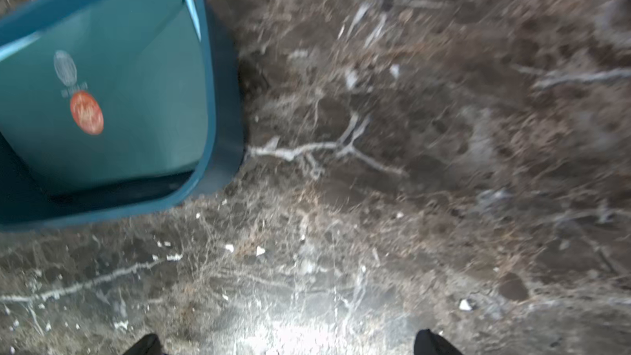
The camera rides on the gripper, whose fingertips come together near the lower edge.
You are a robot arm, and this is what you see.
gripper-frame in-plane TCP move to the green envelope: 149 millimeters left; 62 millimeters up.
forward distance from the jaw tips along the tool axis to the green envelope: 144 millimeters.
